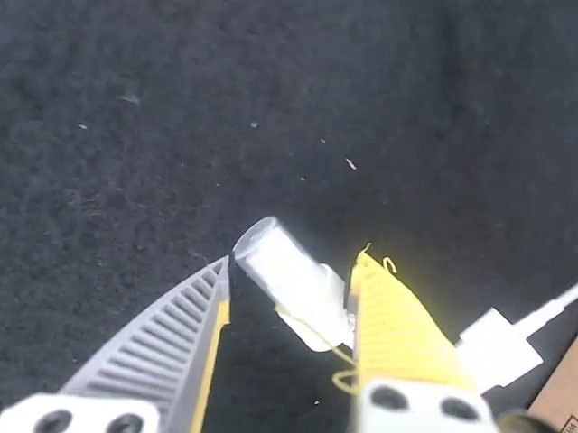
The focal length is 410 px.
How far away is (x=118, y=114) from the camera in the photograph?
4.29 inches

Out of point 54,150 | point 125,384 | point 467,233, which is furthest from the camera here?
point 467,233

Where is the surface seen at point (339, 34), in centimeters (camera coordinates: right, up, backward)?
(1.6, 4.6, -10.8)

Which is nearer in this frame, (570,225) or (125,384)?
(125,384)

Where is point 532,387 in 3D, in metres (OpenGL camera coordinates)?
(0.095, -0.066, -0.154)

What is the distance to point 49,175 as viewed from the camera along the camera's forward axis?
0.112 metres

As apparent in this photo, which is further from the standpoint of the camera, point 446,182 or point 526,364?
point 526,364

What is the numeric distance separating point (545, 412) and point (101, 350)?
165 mm

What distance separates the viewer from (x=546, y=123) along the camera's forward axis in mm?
122

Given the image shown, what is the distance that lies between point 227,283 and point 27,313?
0.201 feet

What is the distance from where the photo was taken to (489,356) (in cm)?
14.4

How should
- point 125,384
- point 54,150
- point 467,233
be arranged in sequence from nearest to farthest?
point 125,384, point 54,150, point 467,233

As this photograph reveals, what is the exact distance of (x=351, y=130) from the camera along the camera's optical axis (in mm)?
117

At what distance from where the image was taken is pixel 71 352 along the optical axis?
129 millimetres

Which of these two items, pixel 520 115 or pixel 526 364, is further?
pixel 526 364

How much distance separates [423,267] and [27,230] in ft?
0.392

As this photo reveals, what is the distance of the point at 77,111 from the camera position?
0.108 metres

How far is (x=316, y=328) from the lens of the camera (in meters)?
0.128

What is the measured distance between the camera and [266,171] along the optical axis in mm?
118

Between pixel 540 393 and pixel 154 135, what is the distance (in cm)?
16.6

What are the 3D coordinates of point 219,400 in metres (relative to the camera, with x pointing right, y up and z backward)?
(-0.020, -0.065, -0.142)

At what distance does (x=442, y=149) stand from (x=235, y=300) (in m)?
0.078

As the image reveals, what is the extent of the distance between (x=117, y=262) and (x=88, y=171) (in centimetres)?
2.8
